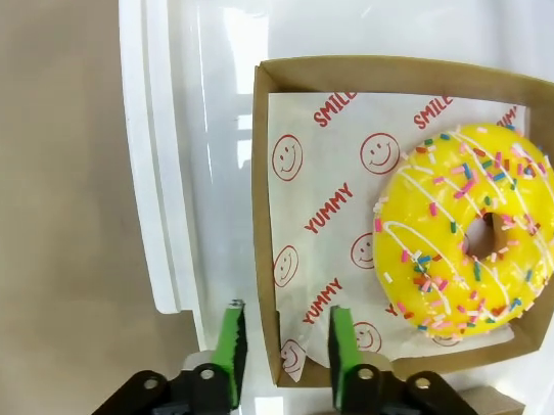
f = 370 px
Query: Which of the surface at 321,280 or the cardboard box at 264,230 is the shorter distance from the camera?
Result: cardboard box at 264,230
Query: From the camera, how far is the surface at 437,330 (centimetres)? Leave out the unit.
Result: 14
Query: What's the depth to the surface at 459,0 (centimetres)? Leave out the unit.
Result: 13
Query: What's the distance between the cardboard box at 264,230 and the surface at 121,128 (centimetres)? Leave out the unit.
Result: 8
